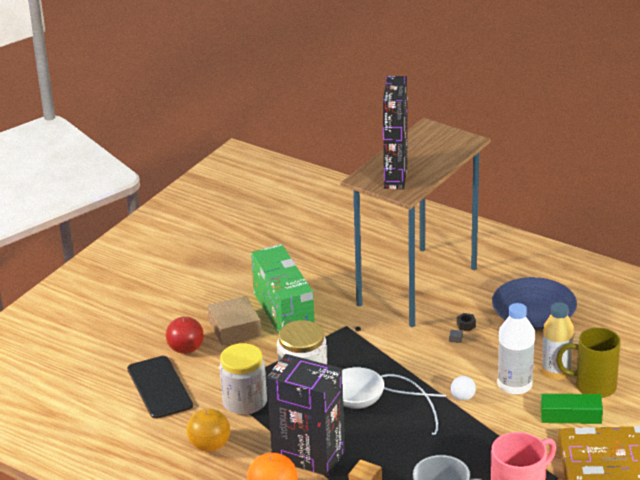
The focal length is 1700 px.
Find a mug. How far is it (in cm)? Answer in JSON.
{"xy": [520, 457], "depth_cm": 279.6}
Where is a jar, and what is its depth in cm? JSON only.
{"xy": [243, 379], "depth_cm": 291.2}
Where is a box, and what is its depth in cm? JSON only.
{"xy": [234, 320], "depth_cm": 313.1}
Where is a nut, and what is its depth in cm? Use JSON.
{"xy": [466, 322], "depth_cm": 313.7}
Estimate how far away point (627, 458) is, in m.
2.802
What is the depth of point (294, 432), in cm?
280.2
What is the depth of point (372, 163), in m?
3.103
